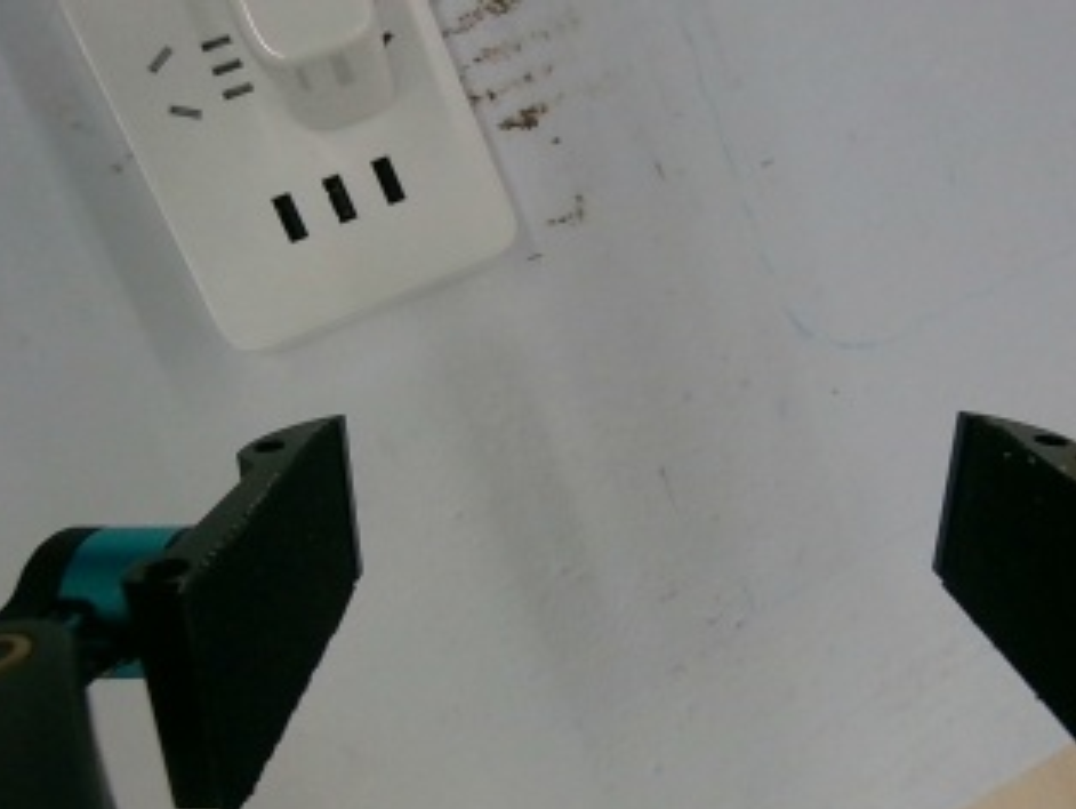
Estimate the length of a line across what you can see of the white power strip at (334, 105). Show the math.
Physical size ≈ 8.4 cm
Edge pixels: (148, 183), (449, 58)
Apparent size = sqrt((449 - 148)^2 + (183 - 58)^2) = 326 px
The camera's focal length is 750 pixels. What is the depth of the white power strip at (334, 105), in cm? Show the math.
Depth = focal length * physical size / apparent size = 750 * 8.4 / 326 = 19.3 cm
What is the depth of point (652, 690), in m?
0.258
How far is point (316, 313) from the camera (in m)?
0.199
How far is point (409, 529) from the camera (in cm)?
23.7
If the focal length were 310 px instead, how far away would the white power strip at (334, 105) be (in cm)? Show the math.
Depth = focal length * physical size / apparent size = 310 * 8.4 / 326 = 8.0 cm
